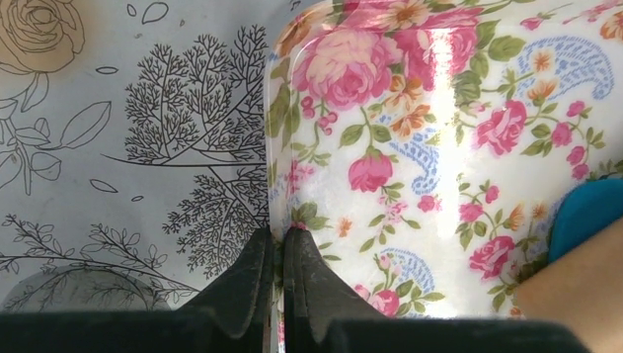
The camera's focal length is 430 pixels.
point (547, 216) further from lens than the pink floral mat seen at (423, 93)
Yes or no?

yes

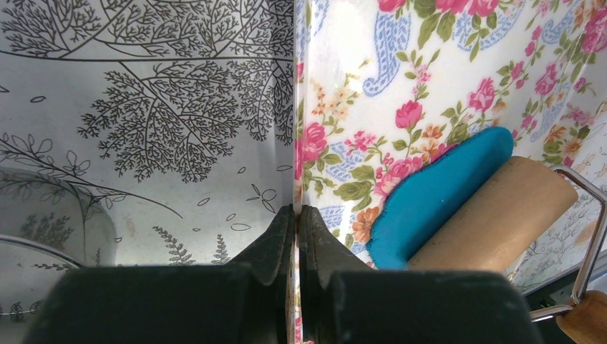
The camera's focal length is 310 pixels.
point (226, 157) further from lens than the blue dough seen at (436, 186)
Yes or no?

no

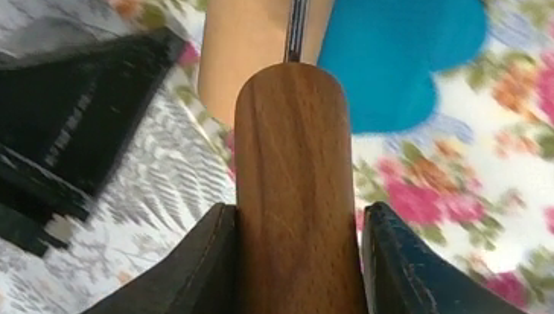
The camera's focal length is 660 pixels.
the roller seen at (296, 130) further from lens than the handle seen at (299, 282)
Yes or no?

yes

